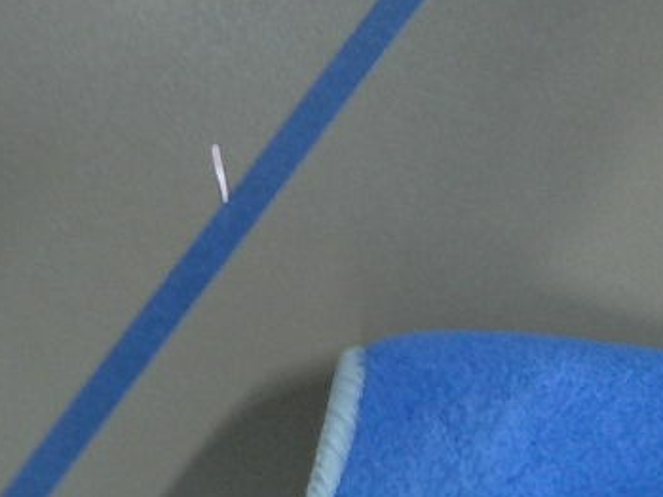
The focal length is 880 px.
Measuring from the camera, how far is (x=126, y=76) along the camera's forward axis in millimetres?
217

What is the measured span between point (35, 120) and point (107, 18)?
0.032m

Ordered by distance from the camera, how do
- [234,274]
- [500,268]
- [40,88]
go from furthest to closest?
1. [500,268]
2. [234,274]
3. [40,88]

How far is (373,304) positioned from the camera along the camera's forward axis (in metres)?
0.244

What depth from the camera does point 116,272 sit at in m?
0.222

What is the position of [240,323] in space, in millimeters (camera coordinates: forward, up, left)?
(233, -20, 24)

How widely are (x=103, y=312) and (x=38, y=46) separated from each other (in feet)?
0.227

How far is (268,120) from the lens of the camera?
0.753 feet

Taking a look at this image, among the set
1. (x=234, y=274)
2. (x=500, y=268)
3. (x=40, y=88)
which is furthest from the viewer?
(x=500, y=268)

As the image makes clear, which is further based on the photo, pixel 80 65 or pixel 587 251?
pixel 587 251

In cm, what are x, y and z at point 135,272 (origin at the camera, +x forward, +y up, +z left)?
(22.3, -0.6, 5.0)

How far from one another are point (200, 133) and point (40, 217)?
0.046m

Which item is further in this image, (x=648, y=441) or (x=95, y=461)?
(x=648, y=441)

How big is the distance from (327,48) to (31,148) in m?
0.082

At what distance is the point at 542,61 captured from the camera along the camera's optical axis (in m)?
0.252

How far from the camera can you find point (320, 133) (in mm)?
234

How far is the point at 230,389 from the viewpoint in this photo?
0.769ft

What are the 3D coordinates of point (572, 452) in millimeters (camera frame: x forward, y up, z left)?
(238, -52, -61)

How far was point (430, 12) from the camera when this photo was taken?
0.240 metres

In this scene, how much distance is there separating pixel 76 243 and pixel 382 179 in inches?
3.29

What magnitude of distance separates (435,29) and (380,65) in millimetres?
19

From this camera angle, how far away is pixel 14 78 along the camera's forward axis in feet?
0.682
